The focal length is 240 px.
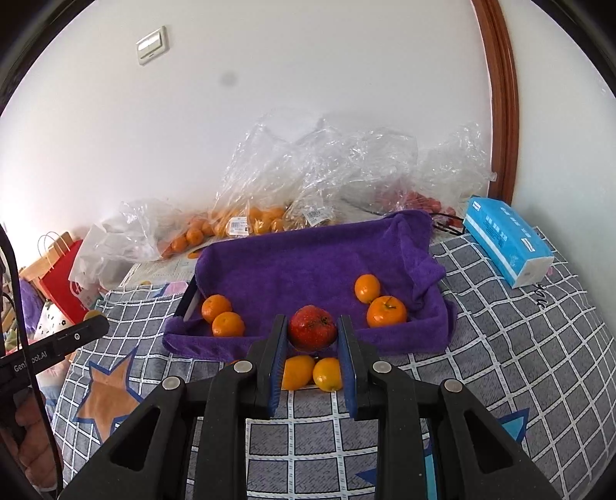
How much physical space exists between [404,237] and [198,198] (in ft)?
1.56

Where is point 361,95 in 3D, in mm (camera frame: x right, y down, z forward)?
(100, -343, 392)

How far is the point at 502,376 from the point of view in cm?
15.4

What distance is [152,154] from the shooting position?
448mm

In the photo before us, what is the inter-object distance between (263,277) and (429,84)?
0.53 metres

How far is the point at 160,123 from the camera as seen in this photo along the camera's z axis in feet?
1.32

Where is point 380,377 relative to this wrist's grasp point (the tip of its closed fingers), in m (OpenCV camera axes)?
(0.022, 0.003, -0.058)

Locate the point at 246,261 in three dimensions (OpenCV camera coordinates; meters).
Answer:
(-0.110, -0.002, 0.387)

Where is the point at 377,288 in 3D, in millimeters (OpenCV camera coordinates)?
(75, 30, 269)

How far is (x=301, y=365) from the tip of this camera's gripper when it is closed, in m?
0.10

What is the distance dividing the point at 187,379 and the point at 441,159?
0.57 metres

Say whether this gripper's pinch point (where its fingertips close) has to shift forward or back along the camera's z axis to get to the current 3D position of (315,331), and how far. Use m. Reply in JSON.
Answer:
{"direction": "back", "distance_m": 0.023}

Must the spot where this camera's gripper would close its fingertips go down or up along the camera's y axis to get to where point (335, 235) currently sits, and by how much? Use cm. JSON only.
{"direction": "up", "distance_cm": 7.9}

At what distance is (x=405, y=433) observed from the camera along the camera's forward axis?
0.155 feet

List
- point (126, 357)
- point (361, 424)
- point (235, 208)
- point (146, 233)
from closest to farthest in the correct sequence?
point (361, 424), point (126, 357), point (146, 233), point (235, 208)

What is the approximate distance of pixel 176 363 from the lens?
0.25m

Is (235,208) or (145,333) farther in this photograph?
(235,208)

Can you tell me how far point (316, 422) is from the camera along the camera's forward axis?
0.597 ft

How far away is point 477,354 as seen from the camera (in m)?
0.19

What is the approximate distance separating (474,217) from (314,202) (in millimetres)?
273

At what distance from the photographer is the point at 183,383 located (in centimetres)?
6.6

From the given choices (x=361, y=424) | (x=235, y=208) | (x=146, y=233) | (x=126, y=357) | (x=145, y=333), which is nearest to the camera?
(x=361, y=424)

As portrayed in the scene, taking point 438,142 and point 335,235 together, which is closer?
point 335,235

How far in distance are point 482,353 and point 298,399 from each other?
0.633 feet

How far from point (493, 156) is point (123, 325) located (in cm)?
89.9

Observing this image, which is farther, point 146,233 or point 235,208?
point 235,208

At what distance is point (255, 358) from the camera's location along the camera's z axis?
0.278 ft
